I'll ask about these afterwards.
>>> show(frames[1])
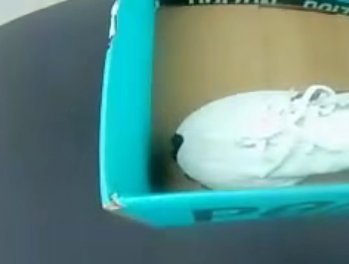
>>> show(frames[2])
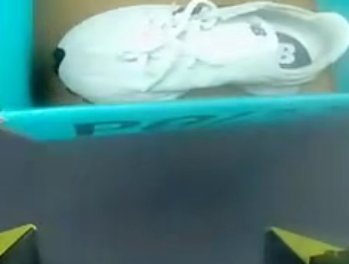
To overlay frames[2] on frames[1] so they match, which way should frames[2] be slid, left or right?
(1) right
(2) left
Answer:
(1)
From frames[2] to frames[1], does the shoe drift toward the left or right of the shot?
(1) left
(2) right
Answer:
(2)
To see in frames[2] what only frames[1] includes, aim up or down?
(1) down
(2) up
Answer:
(2)
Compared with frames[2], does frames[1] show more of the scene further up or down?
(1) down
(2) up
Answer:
(2)
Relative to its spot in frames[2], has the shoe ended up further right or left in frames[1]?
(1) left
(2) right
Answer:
(2)
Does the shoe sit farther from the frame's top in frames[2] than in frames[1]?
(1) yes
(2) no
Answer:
(2)
